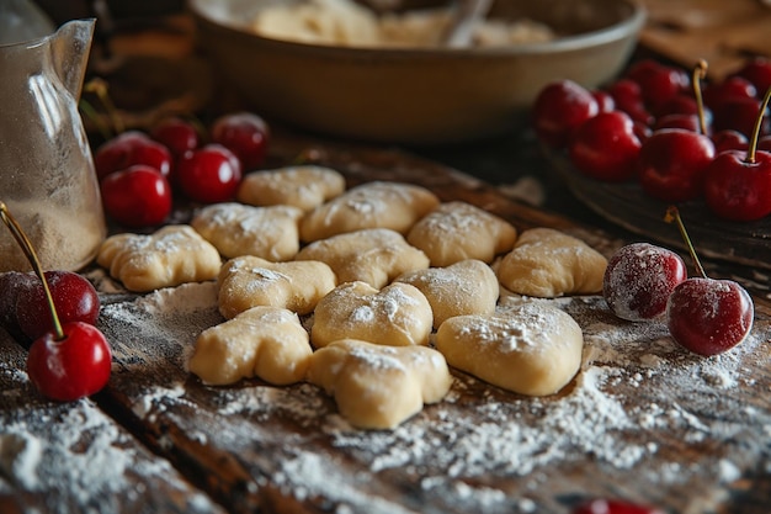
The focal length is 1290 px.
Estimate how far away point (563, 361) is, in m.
0.37
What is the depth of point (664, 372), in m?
0.38
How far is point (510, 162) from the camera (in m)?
0.56
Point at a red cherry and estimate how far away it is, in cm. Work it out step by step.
Pixel: (70, 363)
Opposite edges: (30, 377), (108, 348)
Span in pixels = √((108 - 30)² + (377 - 348)²) = 83 px
Actual span ≈ 2.4 cm
Distance = focal length · actual span / span in pixels = 1290 · 2.4 / 83 = 37.3 cm
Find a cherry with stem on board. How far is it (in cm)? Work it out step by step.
Pixel: (707, 307)
Opposite edges: (668, 208), (724, 350)
Span in pixels = √((724 - 668)² + (350 - 208)²) = 153 px
Actual span ≈ 4.6 cm
Distance = focal length · actual span / span in pixels = 1290 · 4.6 / 153 = 38.8 cm
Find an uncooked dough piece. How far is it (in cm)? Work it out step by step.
Pixel: (379, 381)
Opposite edges: (308, 375), (450, 385)
Span in pixels = √((450 - 308)² + (385 - 375)²) = 142 px
Actual span ≈ 4.0 cm
Distance = focal length · actual span / span in pixels = 1290 · 4.0 / 142 = 36.3 cm
